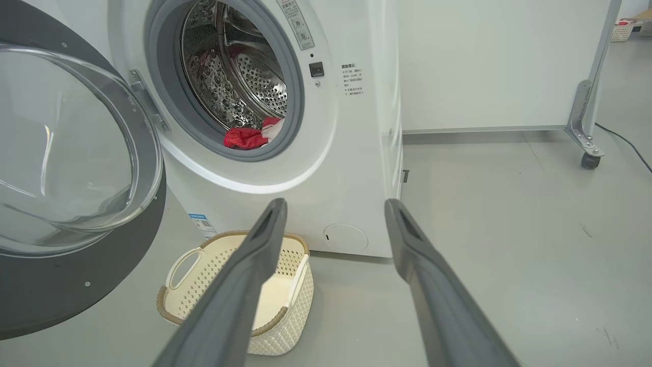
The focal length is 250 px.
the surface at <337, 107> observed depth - 36 cm
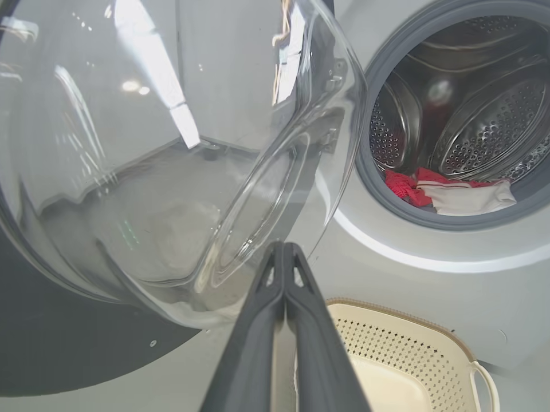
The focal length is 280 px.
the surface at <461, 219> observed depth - 38 cm
